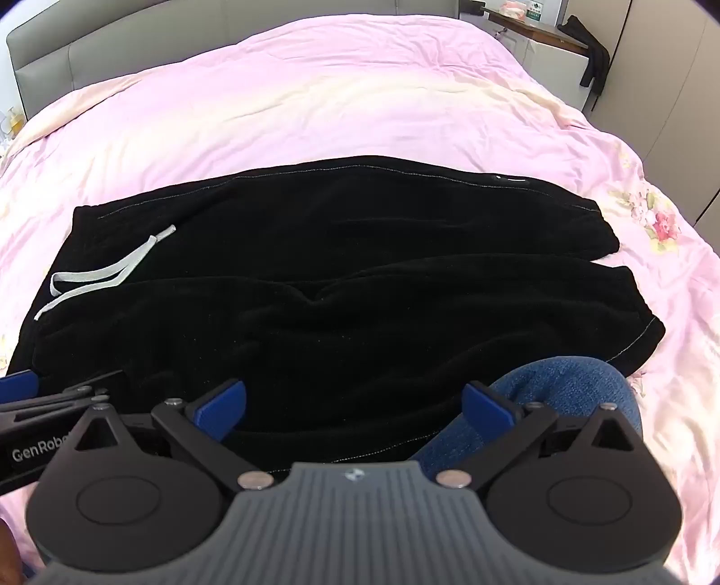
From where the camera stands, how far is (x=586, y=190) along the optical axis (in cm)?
50.0

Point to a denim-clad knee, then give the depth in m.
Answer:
(562, 391), 0.202 m

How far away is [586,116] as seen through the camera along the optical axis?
1298 millimetres

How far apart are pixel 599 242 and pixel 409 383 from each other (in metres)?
0.395

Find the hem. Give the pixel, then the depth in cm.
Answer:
[638,341], 32.5 cm

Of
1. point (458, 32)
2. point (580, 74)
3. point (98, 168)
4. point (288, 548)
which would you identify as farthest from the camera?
point (580, 74)

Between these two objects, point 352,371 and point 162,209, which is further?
point 162,209

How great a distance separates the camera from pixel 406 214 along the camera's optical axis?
0.430 metres

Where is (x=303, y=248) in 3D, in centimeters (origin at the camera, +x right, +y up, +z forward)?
(-6.1, 6.1, 39.5)

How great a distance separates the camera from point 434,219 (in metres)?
0.423

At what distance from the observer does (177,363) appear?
0.963 ft

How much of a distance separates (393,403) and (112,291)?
334mm

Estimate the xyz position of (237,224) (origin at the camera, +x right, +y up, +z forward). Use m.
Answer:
(-0.158, 0.100, 0.424)

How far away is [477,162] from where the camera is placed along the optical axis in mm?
524

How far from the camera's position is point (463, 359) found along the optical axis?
30.9 cm

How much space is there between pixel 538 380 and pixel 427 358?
0.377 feet

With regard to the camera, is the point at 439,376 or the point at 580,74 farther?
the point at 580,74

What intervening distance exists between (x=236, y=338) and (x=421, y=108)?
0.569m

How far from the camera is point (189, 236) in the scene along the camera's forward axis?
41.7cm
